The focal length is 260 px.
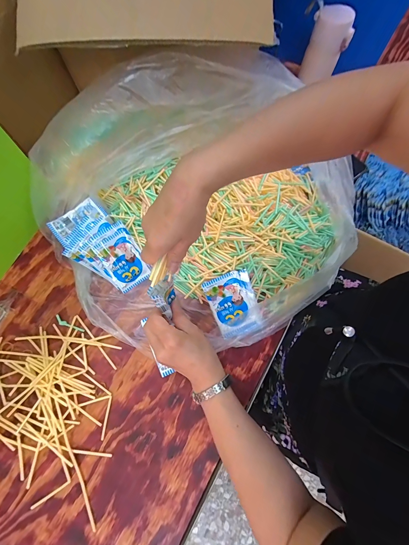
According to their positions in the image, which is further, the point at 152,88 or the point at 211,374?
the point at 152,88

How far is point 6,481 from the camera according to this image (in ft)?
1.325

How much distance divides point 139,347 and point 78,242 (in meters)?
0.227

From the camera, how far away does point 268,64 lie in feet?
1.435

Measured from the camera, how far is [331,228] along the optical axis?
0.508 m

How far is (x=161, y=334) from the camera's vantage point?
0.330 meters

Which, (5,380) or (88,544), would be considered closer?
(88,544)

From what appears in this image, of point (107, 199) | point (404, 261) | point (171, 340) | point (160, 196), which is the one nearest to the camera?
point (160, 196)

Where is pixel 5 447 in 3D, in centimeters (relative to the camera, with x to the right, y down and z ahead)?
(-31.9, 28.1, 41.7)

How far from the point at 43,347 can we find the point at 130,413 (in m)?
0.195

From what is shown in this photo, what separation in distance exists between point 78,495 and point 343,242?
610 mm

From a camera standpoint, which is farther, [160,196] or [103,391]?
[103,391]

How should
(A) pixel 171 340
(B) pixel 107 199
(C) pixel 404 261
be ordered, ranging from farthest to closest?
1. (C) pixel 404 261
2. (B) pixel 107 199
3. (A) pixel 171 340

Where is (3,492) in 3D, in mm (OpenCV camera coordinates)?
(-309, 339, 398)

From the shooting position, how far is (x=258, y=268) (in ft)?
1.544

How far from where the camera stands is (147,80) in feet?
1.335

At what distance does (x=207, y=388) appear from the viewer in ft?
1.094

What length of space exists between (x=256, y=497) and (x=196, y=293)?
0.969 feet

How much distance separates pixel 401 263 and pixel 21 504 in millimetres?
858

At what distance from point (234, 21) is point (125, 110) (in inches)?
9.42

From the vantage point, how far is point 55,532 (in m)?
0.385

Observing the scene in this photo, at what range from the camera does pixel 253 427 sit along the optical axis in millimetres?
332

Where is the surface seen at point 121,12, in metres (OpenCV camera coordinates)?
(-0.142, -0.442, 0.441)
